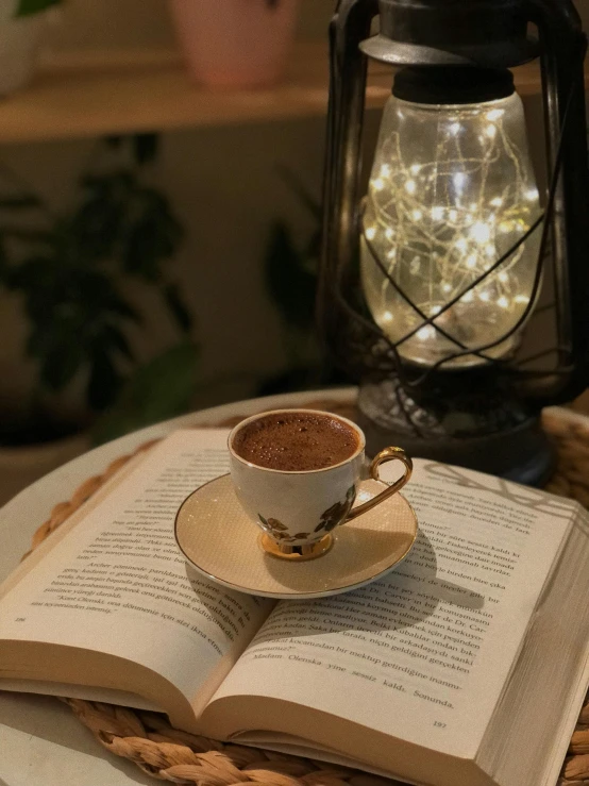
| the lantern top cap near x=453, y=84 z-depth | 716 mm |
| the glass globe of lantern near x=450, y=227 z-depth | 747 mm |
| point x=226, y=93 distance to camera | 1003 mm |
